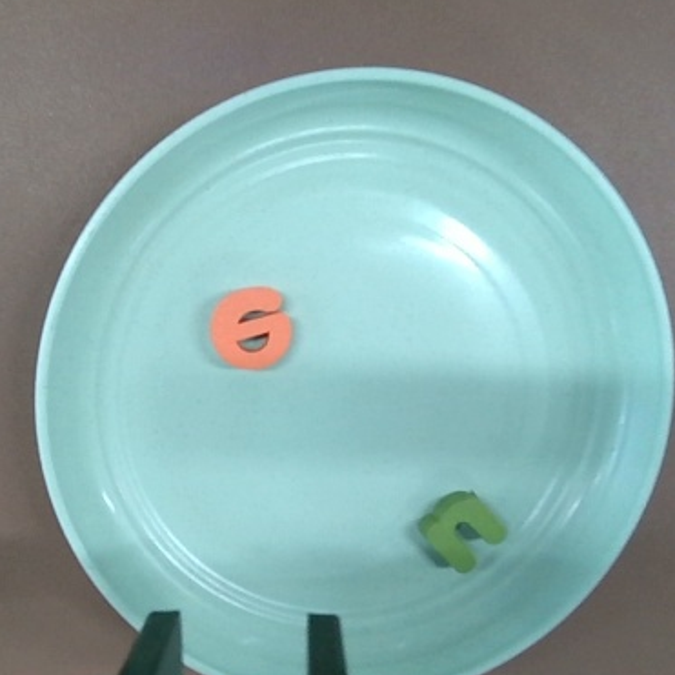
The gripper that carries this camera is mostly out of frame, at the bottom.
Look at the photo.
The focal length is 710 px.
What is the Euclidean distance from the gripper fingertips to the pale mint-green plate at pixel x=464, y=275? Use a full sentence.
From the end effector fingertips to the pale mint-green plate at pixel x=464, y=275 it is 0.138 m.
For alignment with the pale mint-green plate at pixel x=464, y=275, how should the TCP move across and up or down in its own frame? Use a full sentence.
To center the pale mint-green plate at pixel x=464, y=275 on the tool axis, the gripper moves 0.067 m right and 0.093 m up.
